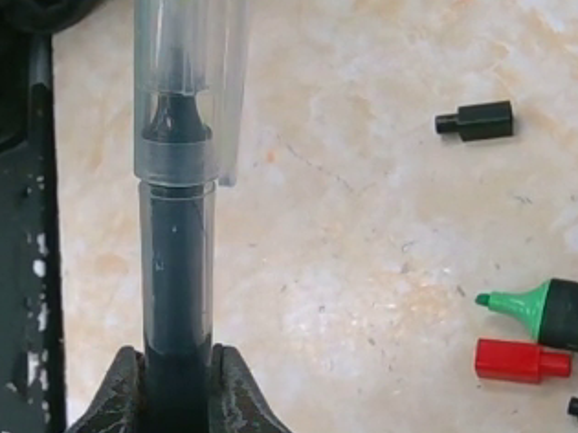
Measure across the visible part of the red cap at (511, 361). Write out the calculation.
Physical span ≈ 3.4 cm
Endpoints: (475, 358), (570, 367)
Apparent span = √((570 - 475)² + (367 - 358)²) = 95 px
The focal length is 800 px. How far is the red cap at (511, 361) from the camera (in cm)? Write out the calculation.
Depth = focal length × physical span / apparent span = 800 × 3.4 / 95 = 28.6 cm
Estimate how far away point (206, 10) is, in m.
0.09
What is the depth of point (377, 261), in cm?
35.6
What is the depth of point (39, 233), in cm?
45.1
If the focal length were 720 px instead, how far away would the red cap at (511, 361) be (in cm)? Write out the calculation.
Depth = focal length × physical span / apparent span = 720 × 3.4 / 95 = 25.8 cm
